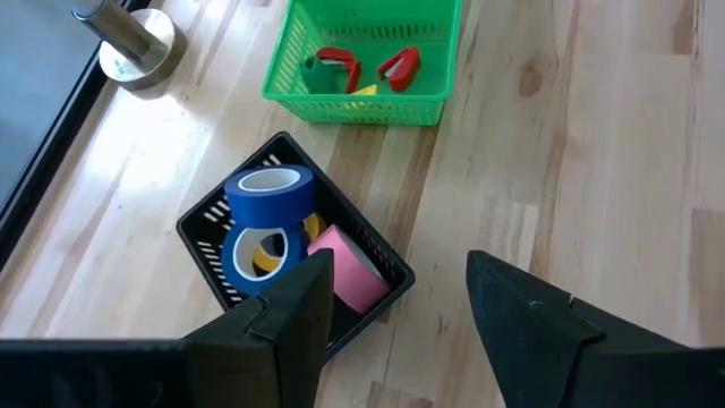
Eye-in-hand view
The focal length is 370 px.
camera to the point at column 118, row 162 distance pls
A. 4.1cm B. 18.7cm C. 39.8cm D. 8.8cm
C
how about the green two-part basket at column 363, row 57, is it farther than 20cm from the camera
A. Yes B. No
A
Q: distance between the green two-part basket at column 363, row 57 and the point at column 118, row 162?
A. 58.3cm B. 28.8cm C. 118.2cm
B
